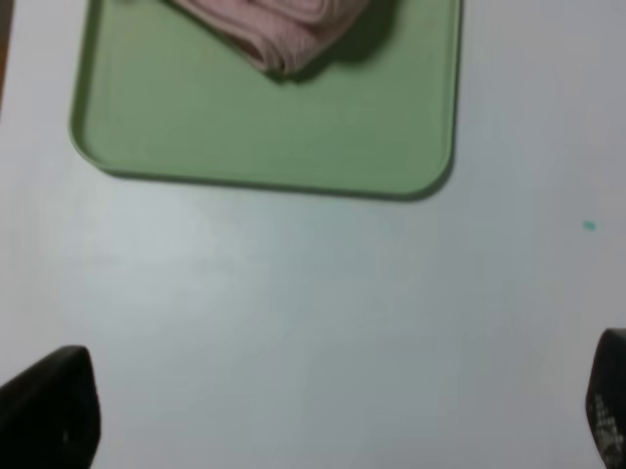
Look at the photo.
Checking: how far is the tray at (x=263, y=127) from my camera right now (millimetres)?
Approximately 403 millimetres.
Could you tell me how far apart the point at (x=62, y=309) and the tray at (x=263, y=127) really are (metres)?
It's about 0.178 metres.
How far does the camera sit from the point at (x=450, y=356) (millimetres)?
Its depth is about 379 millimetres.
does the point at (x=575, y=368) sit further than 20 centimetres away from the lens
No.
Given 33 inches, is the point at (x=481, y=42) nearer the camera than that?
Yes.
